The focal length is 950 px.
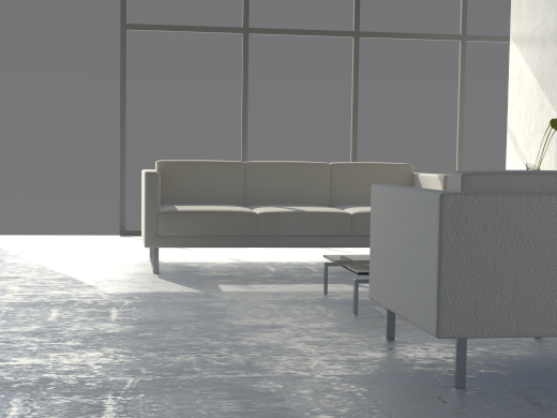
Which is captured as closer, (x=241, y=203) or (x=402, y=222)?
(x=402, y=222)

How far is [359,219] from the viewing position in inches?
223

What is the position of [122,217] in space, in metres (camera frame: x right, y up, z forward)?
(-1.31, -0.07, 7.96)

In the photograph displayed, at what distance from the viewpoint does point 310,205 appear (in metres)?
6.23

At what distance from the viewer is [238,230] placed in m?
5.55

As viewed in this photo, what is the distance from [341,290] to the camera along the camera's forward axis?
493 centimetres

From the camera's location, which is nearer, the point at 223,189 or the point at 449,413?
the point at 449,413

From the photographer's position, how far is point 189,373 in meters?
3.02

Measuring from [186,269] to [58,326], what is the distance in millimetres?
1967

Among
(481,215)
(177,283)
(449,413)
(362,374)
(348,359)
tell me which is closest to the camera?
(449,413)

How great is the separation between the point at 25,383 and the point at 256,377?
71cm

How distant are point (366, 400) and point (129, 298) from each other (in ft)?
6.81

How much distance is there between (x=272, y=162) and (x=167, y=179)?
69 centimetres

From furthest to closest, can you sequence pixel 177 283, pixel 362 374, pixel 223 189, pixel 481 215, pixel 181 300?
pixel 223 189 > pixel 177 283 > pixel 181 300 > pixel 362 374 > pixel 481 215

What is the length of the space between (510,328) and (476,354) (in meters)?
0.54

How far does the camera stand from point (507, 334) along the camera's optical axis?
114 inches

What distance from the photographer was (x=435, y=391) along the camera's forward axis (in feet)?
9.33

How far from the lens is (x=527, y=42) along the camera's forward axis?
7.04 m

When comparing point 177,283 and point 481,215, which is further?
point 177,283

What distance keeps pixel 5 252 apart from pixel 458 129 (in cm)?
406

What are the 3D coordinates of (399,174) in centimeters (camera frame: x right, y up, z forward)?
(80, 23, 631)

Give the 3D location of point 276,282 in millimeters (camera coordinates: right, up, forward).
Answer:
(-9, -404, 5218)

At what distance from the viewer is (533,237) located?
113 inches
